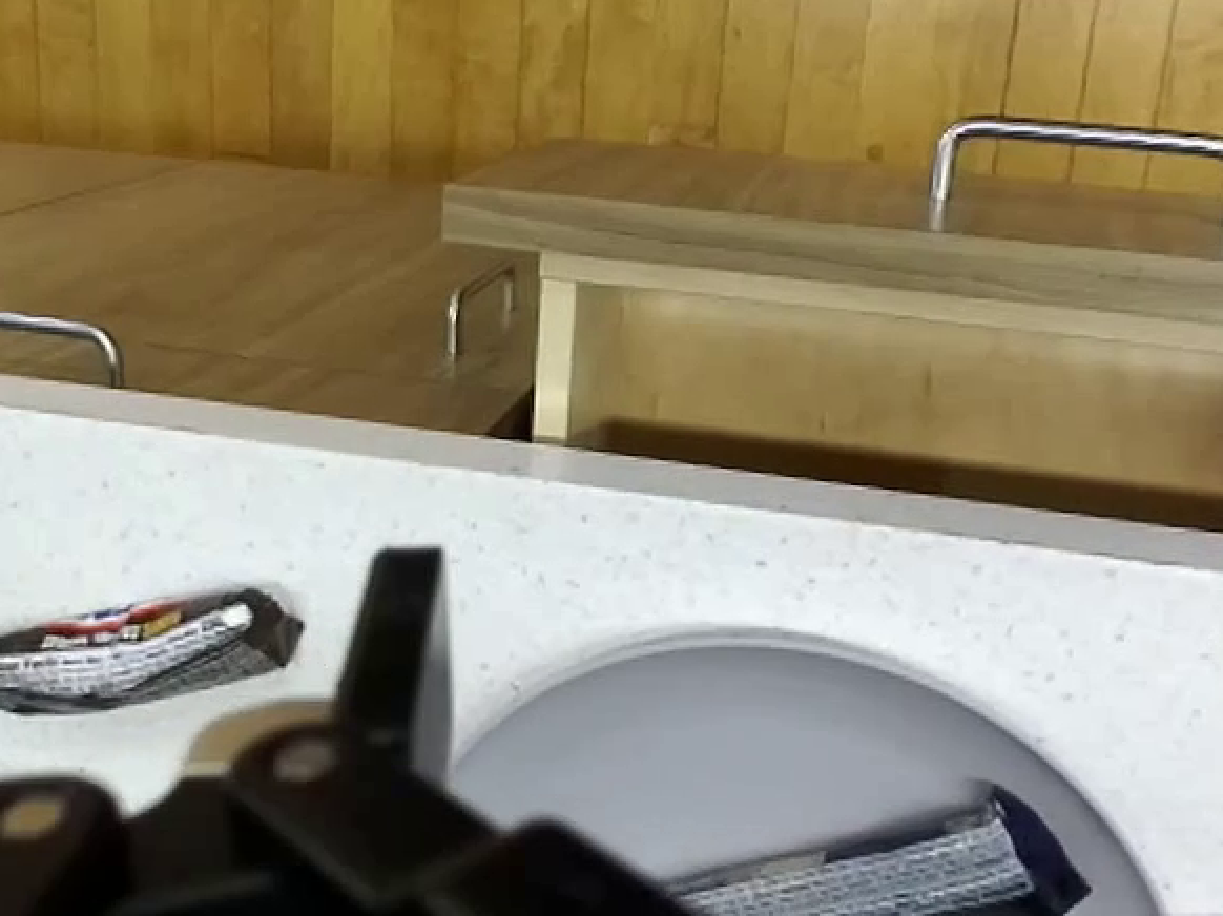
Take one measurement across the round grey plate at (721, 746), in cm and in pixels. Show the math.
Real size: about 19.0 cm
Edges: (489, 729), (1084, 796)
Apparent size = sqrt((1084 - 489)^2 + (796 - 729)^2) = 599 px
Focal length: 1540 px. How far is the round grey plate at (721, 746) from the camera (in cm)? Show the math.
Distance = focal length * real size / apparent size = 1540 * 19.0 / 599 = 48.8 cm
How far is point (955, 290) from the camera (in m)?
0.480
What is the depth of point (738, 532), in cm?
48.4
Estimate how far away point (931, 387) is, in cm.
61.4
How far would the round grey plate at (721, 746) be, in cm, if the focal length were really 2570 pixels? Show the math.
Distance = focal length * real size / apparent size = 2570 * 19.0 / 599 = 81.5 cm
